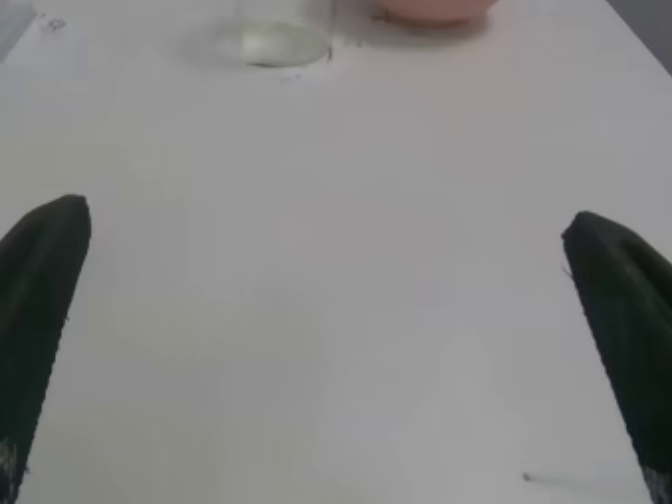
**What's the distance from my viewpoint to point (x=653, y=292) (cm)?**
About 10.1 cm.

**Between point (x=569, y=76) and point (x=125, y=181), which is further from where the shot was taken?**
Point (x=569, y=76) is deeper.

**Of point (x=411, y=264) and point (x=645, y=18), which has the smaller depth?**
Point (x=411, y=264) is the nearer one.

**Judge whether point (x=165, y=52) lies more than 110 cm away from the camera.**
No

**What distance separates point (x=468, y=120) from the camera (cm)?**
Looks like 42.5 cm.

